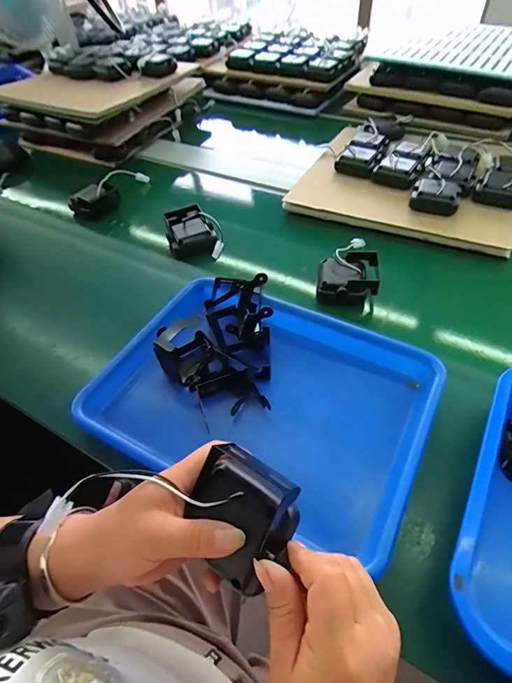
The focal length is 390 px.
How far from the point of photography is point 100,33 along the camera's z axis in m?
1.25

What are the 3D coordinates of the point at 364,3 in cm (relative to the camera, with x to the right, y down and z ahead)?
(53.8, -168.3, 196.3)

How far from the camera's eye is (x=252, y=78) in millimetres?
988

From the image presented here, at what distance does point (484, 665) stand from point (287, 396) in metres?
0.27

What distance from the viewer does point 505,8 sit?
172.2cm

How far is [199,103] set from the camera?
3.190 feet

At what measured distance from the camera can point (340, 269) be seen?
21.84 inches

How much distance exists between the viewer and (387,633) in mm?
219

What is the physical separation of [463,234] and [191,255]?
1.357 feet

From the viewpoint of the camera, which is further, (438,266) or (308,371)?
(438,266)

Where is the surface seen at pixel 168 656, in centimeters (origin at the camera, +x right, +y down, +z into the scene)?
(-8.1, 29.4, 36.8)

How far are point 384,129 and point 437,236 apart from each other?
1.070 ft

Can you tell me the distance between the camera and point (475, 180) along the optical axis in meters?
0.65

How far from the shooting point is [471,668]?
0.29 meters

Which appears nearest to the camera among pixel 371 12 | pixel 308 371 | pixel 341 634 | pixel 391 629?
pixel 341 634

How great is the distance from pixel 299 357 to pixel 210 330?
119mm

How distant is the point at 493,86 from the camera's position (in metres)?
0.76

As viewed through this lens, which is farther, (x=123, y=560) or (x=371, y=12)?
(x=371, y=12)

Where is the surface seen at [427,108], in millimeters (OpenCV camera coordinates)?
(368, -503, 850)

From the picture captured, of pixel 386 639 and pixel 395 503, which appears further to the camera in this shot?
pixel 395 503

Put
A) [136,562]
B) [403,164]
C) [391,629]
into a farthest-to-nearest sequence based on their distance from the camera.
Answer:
[403,164], [136,562], [391,629]

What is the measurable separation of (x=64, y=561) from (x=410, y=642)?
26.6cm

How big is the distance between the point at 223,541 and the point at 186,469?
5.7cm
